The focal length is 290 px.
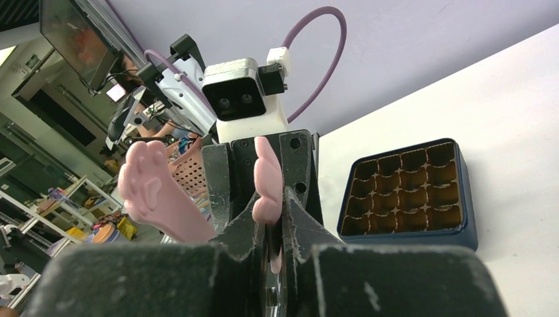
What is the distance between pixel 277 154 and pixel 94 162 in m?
5.414

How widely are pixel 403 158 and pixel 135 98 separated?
27.53 inches

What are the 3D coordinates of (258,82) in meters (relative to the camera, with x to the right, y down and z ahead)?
(-0.014, -0.056, 0.208)

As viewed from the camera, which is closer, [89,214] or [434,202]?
[434,202]

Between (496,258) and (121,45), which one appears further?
(121,45)

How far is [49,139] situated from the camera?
437.5 cm

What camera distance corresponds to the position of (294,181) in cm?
19.7

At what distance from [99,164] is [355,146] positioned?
202.34 inches

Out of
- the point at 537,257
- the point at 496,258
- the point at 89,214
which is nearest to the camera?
the point at 537,257

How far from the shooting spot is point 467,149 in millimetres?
493

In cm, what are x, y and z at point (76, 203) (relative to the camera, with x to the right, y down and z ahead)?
(-291.0, 62.7, 407.0)

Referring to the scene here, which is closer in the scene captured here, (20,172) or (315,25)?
(315,25)

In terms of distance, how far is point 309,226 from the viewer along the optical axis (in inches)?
3.55

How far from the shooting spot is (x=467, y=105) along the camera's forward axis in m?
0.573

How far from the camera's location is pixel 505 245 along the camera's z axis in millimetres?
355

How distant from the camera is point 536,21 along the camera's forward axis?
62.2 centimetres

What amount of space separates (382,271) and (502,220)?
0.456 metres

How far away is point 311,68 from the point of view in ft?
2.476

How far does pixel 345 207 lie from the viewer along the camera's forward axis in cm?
48.8

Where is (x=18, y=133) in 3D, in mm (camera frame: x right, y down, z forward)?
(-3847, -381, 4180)

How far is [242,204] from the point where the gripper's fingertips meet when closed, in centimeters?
7.8

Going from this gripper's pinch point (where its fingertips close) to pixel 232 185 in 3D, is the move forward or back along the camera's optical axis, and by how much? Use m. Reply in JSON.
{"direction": "forward", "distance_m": 0.059}

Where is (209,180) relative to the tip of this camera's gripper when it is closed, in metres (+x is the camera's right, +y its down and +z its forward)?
(-0.048, -0.001, 0.058)

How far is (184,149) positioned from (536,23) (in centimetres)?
104.1

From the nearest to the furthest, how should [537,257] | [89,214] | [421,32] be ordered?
1. [537,257]
2. [421,32]
3. [89,214]

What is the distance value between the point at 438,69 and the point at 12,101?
5.519 meters

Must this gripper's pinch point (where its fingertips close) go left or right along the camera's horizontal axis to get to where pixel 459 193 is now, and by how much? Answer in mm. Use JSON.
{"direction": "right", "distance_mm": 246}
